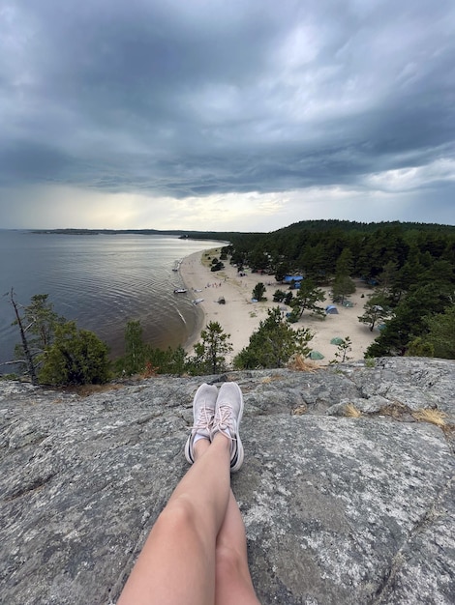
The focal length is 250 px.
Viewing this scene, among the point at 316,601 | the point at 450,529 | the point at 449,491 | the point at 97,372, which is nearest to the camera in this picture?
the point at 316,601

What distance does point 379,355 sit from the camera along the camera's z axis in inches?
794

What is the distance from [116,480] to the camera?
2.80 metres

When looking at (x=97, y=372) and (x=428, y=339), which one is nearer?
(x=97, y=372)

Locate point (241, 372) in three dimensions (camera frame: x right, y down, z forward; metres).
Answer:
(0.43, 2.13, 7.68)

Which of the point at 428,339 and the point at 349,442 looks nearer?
the point at 349,442

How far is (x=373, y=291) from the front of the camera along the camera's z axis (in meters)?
49.8

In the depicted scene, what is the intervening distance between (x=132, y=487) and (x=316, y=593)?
187 centimetres

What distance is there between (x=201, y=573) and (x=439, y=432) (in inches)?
150

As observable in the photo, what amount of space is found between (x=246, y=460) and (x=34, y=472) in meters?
2.74

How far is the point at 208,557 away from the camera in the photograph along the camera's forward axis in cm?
165

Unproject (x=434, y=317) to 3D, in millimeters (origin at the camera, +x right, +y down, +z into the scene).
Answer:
(15688, 1139, 19250)

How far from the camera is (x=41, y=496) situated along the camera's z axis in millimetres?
2820

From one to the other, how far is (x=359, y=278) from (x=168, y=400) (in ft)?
198

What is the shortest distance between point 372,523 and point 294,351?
12.6 m

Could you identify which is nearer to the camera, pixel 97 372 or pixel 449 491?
pixel 449 491

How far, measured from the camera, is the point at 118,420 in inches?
173

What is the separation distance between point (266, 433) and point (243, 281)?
62191mm

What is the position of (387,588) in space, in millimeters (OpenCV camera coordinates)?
(1140, 2036, 1805)

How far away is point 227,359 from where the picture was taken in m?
26.5

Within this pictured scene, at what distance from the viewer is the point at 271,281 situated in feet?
212

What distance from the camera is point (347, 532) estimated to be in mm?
2158

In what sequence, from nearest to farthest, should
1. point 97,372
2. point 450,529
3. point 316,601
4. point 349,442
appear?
point 316,601
point 450,529
point 349,442
point 97,372
